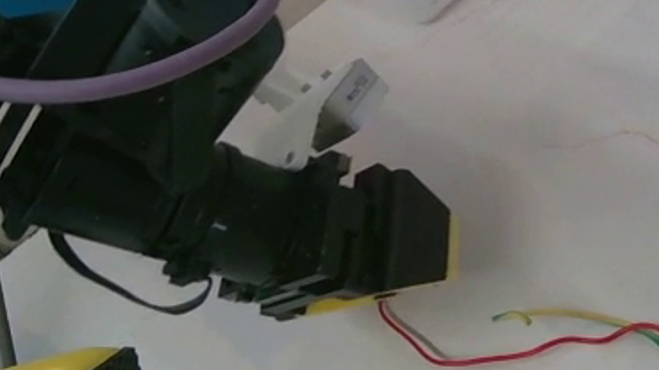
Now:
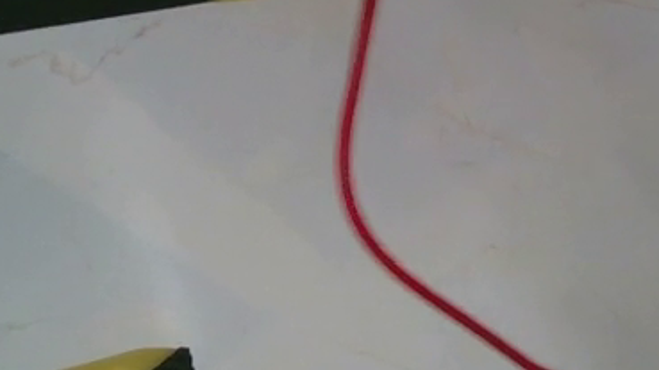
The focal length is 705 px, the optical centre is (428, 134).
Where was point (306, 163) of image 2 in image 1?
hidden
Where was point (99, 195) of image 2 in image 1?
[231, 324]
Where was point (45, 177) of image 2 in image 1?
[186, 322]
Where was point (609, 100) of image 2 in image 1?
[554, 200]
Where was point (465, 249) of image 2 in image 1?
[486, 297]
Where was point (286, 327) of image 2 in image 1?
[383, 367]
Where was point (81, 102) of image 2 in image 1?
hidden
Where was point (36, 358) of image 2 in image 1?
out of view
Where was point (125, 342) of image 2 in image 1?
out of view
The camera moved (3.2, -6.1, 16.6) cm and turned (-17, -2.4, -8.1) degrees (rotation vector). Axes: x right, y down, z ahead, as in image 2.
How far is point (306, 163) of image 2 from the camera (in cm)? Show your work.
Same point in image 1: hidden, so can't triangulate
Depth by eye ≈ 28.1 cm
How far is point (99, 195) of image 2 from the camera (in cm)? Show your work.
Same point in image 1: (231, 324)
Lens distortion: small
With the camera's turn undone = (231, 324) rotated by (17, 2.4, 8.1) degrees = (258, 84)
Shift in x = 258 − 99 = 159 px
Pixels from centre = 258 − 428 = -170 px
Depth = (focal length × move right − pixels from centre × move ahead) ÷ shift = (705 × 3.2 − (-170) × 16.6) ÷ 159 = (2256 − (-2822)) ÷ 159 = 5078 ÷ 159 = 31.9 cm
